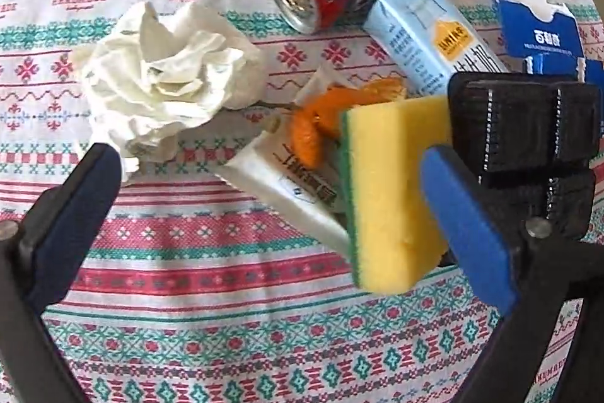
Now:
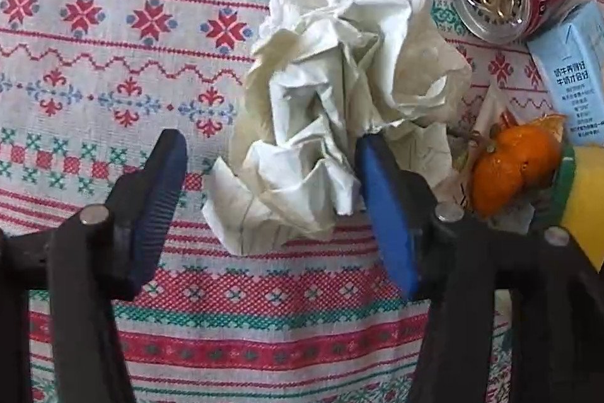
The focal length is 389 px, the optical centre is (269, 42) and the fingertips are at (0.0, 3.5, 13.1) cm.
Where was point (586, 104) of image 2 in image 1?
[421, 63]
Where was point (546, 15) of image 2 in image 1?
out of view
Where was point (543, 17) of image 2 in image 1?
[344, 1]
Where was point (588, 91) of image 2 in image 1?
[417, 51]
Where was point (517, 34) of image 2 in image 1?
[316, 21]
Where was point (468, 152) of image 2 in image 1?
[280, 119]
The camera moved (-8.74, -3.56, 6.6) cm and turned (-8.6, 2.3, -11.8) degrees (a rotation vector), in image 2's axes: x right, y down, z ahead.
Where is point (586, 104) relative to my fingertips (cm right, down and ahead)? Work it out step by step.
In image 1: (421, 63)
Lens distortion: too large to triangulate
Depth ≈ 15.0 cm
Right of the camera ≈ 16.5 cm
Down from the camera ≈ 3.2 cm
From the fingertips = (right, down, depth) − fingertips = (16.5, 3.2, 15.0) − (0.0, 3.5, 13.1) = (16.5, -0.3, 1.9) cm
Between the fingers? no
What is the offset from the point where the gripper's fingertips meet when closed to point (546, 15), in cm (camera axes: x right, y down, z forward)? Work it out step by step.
In image 1: out of view, so can't triangulate
Depth ≈ 14.4 cm
Right of the camera ≈ 12.6 cm
Down from the camera ≈ -1.2 cm
From the fingertips = (right, down, depth) − fingertips = (12.6, -1.2, 14.4) − (0.0, 3.5, 13.1) = (12.6, -4.7, 1.3) cm
Between the fingers? no
